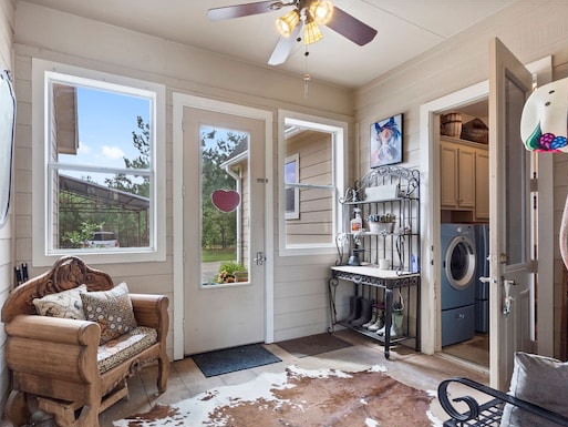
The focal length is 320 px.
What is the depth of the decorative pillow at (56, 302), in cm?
200.2
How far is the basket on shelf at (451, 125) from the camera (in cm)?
364.8
